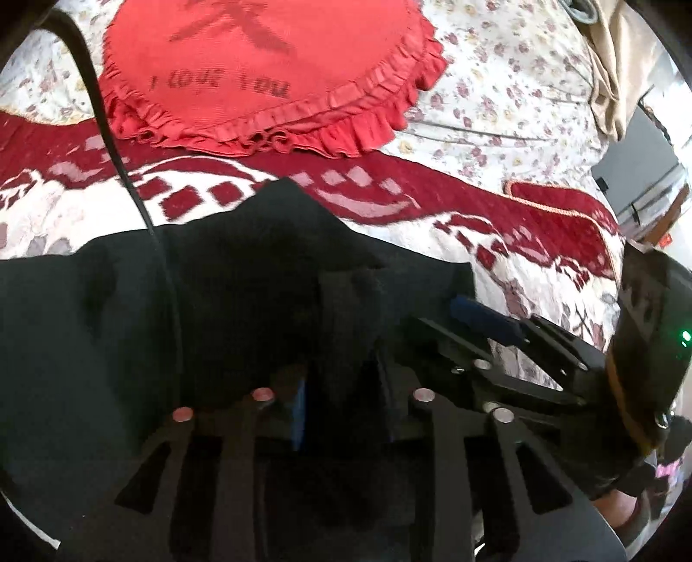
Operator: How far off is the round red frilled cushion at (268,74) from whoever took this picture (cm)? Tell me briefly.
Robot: Approximately 17.1 cm.
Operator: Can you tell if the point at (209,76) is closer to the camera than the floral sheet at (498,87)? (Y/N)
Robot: Y.
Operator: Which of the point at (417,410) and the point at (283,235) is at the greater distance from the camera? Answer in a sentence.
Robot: The point at (283,235) is more distant.
